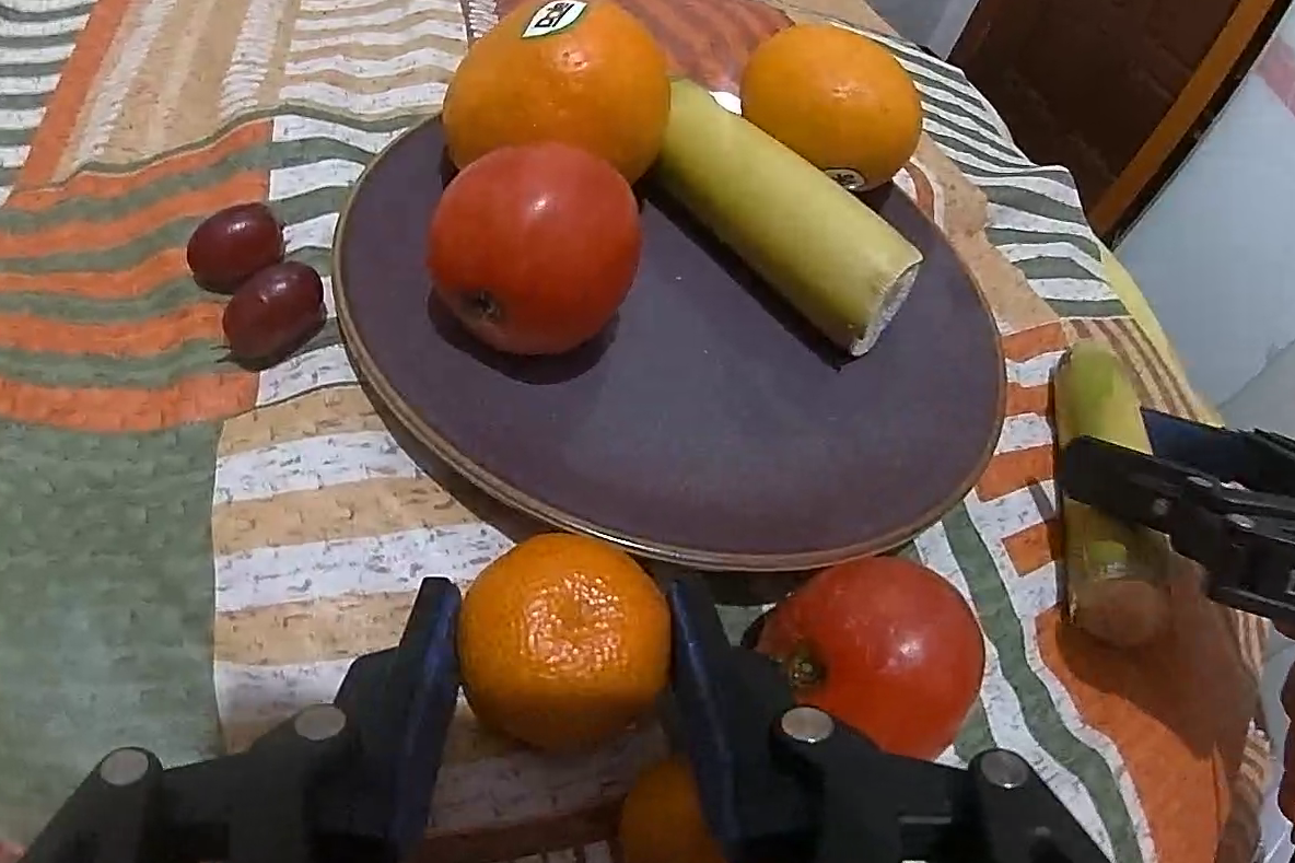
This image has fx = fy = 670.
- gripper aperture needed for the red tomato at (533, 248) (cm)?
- I'd estimate 4.7 centimetres.
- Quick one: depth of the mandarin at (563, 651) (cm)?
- I'd say 9.9 centimetres.
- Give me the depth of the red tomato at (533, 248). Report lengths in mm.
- I'd estimate 133 millimetres.
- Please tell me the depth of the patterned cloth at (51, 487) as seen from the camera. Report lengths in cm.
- Roughly 12.1 centimetres from the viewpoint.
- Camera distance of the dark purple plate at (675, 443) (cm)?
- Close to 15.6 centimetres.
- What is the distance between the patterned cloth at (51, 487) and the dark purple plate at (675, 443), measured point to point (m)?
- It's about 0.148 metres.
